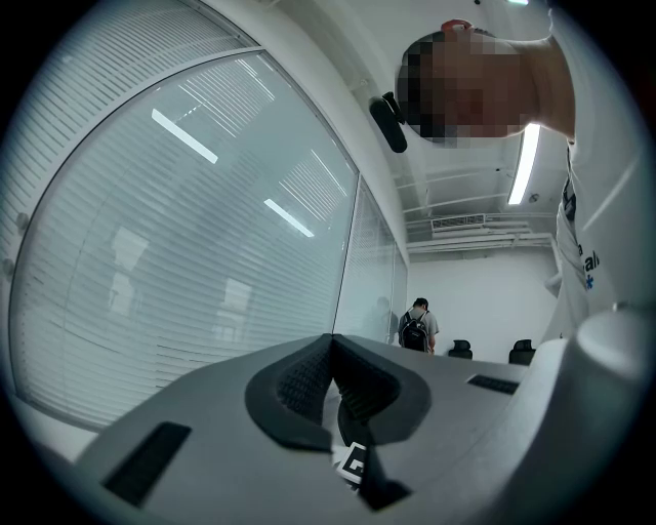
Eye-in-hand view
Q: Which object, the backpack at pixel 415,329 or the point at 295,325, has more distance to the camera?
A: The backpack at pixel 415,329.
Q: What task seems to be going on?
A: No clear task; the gripper is just being held up in a room
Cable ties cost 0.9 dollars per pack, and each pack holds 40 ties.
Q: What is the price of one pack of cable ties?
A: 0.9 dollars
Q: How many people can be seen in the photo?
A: There are two people in view.
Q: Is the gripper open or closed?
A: The gripper looks closed or nearly closed, with its fingertips together.
